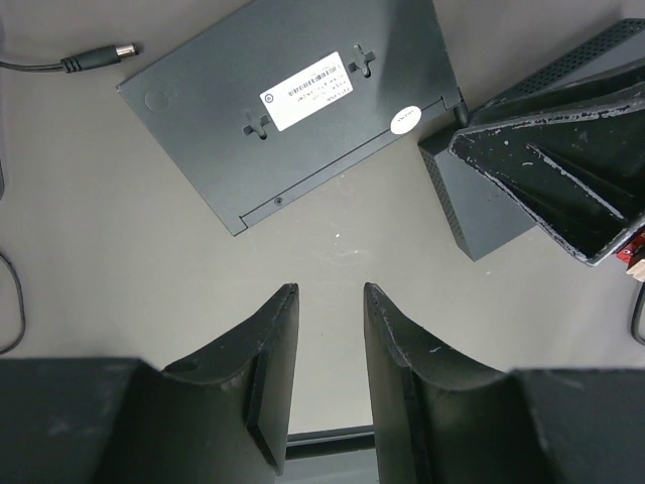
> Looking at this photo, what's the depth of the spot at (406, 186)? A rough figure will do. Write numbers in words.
Twenty-eight centimetres.
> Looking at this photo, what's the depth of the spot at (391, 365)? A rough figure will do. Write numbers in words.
Eight centimetres.
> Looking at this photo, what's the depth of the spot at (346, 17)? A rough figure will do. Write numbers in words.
Nineteen centimetres.
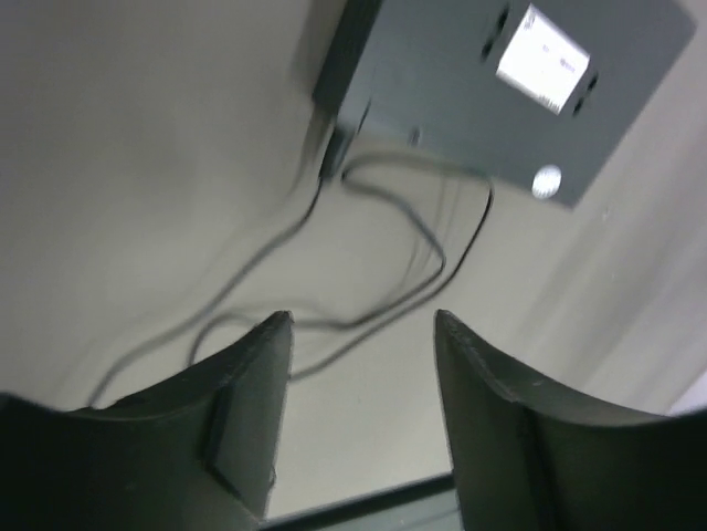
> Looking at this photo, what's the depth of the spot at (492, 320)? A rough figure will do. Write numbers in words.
Thirty-one centimetres.
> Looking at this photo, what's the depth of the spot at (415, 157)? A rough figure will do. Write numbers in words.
Twenty centimetres.
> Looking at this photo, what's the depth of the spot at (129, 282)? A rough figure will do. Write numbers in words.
Eighteen centimetres.
